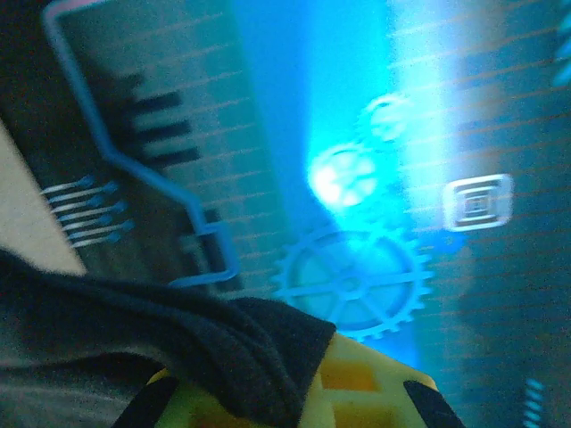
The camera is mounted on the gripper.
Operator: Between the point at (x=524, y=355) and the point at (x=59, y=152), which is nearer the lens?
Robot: the point at (x=59, y=152)
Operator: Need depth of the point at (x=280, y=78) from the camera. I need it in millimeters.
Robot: 491 mm
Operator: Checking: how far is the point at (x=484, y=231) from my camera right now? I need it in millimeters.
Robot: 564 mm
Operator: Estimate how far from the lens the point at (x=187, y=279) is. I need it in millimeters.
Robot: 661 mm
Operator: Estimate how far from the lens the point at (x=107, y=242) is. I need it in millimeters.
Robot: 635 mm
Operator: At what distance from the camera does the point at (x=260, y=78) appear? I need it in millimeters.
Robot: 493 mm
